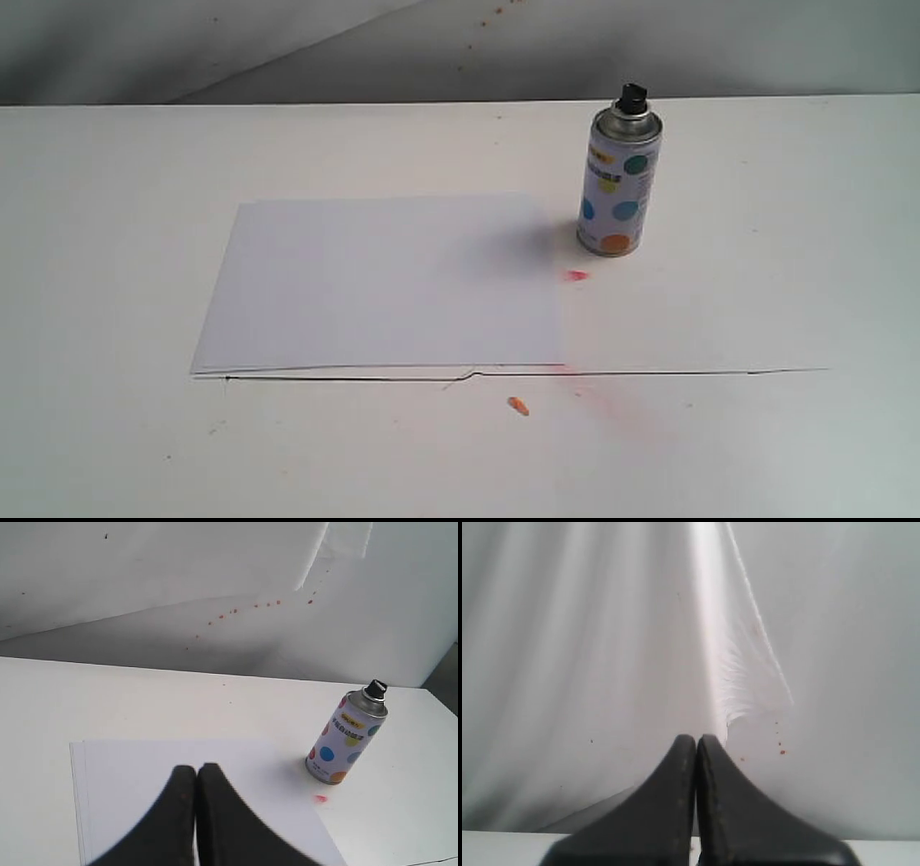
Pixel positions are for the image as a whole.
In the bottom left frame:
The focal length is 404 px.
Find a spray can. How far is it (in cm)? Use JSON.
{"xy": [344, 739], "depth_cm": 56.2}
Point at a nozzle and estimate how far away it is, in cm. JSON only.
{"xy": [375, 690], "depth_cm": 54.5}
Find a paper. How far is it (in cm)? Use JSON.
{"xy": [121, 787], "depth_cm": 50.3}
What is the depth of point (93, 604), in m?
0.70
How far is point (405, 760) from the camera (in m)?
0.72
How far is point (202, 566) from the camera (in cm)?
69.8
